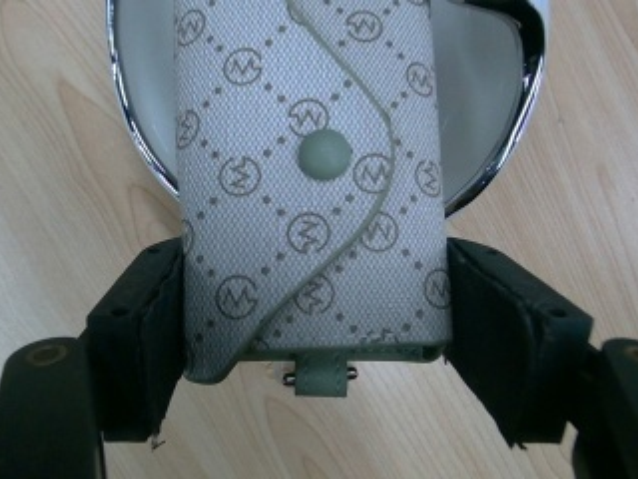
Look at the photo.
Work out whether the surface at column 593, row 406 or the chrome-rimmed white bowl at column 152, row 96 is the more distant one. Reply in plain English.
It's the chrome-rimmed white bowl at column 152, row 96.
How long would a straight line from the surface at column 593, row 54 to the chrome-rimmed white bowl at column 152, row 96 be in cm? Reply in plain English.
It comes to 23.9 centimeters.
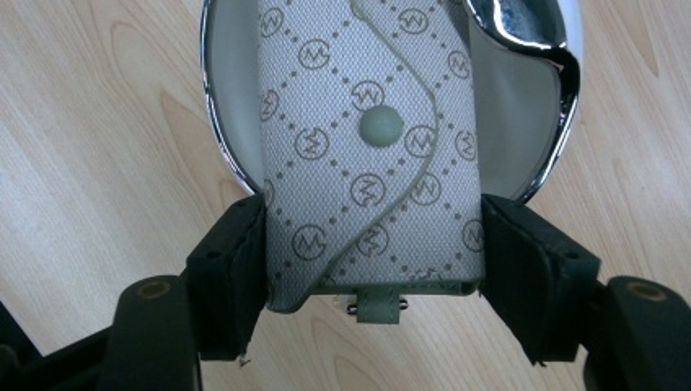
Work out whether the surface at column 30, row 209 or the surface at column 346, row 235 is the more distant one. Reply in plain English.
It's the surface at column 30, row 209.
How long would a straight line from the patterned key pouch at column 367, row 155 to the surface at column 333, row 126 be in cm? Reply in plain English.
It comes to 1.1 centimeters.
